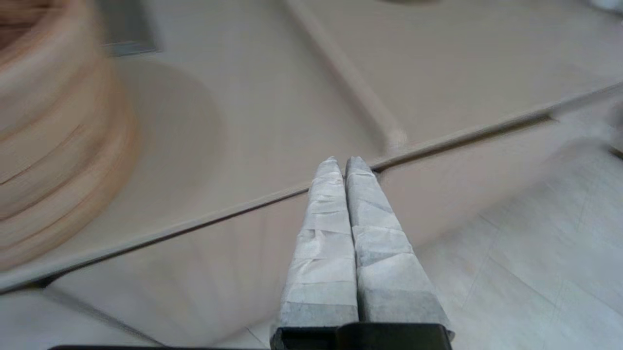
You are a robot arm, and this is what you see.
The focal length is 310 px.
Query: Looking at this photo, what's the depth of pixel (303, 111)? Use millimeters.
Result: 448
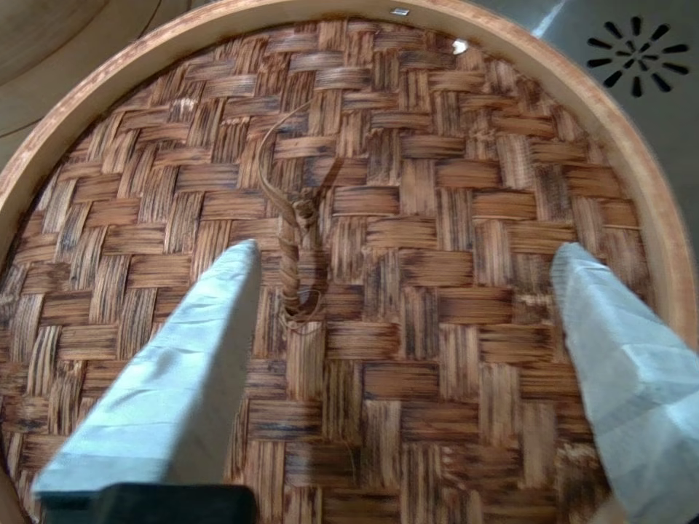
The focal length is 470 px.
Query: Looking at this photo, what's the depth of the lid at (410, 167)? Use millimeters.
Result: 181
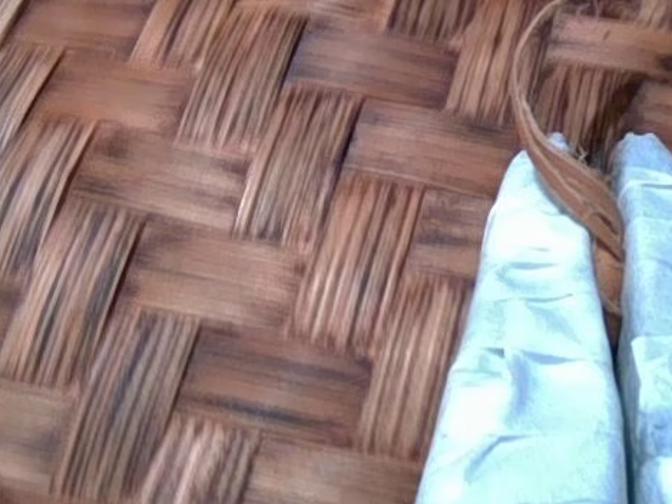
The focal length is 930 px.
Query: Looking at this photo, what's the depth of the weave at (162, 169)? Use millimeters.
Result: 160
